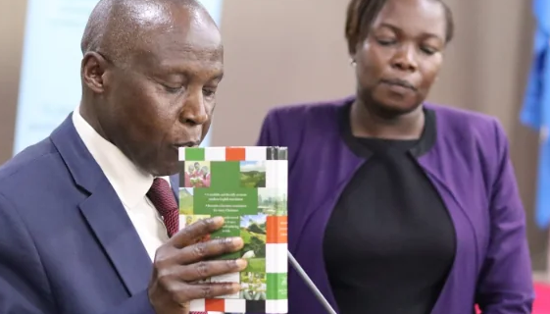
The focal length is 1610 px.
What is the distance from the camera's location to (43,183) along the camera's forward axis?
7.47 feet

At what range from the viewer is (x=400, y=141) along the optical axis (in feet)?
13.5

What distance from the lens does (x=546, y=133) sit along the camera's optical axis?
25.1 ft

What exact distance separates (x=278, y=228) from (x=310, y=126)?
223cm

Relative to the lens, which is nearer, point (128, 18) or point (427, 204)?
point (128, 18)

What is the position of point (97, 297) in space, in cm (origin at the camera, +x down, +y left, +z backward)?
(19, 24, -219)

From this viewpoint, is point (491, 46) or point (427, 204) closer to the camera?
point (427, 204)

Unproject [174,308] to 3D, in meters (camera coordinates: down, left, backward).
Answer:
(0.19, 0.13, -2.00)

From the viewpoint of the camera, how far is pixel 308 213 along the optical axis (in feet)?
12.9

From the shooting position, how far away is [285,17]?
771cm

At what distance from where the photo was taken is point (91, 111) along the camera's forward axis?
245cm

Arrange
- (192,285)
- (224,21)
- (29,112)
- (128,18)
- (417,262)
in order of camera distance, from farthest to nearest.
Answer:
(224,21)
(29,112)
(417,262)
(128,18)
(192,285)

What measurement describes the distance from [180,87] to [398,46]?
1830 mm

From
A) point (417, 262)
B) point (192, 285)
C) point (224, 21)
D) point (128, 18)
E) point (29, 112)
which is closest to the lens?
point (192, 285)

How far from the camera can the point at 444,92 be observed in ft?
27.7

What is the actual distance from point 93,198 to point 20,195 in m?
0.16

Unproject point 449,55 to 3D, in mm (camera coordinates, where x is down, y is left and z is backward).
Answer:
(-532, -915, -8469)

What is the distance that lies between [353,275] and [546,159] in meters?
4.03

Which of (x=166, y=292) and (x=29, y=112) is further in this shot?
(x=29, y=112)

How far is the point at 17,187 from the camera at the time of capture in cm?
220

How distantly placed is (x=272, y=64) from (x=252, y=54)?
0.39 feet

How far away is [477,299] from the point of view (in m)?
4.03

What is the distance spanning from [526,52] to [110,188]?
6.46 meters
